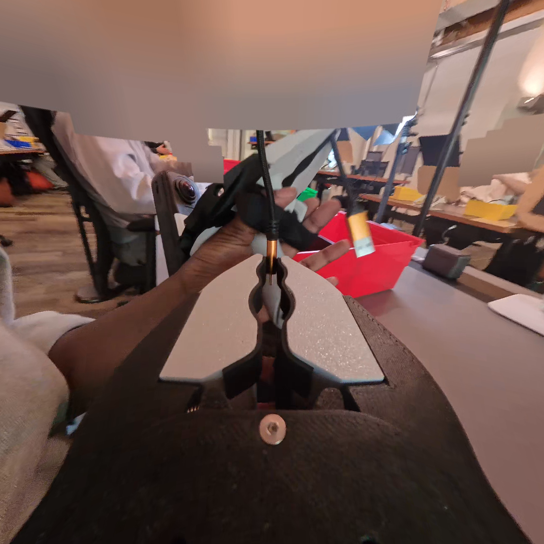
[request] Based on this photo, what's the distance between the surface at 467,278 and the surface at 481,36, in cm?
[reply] approximately 545 centimetres
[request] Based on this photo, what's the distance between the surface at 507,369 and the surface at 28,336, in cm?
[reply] approximately 50 centimetres
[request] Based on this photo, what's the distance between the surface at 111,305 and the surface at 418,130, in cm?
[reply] approximately 586 centimetres
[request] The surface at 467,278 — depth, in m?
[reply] approximately 0.54 metres
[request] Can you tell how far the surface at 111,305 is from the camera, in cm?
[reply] approximately 140 centimetres
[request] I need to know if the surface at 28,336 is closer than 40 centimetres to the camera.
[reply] yes
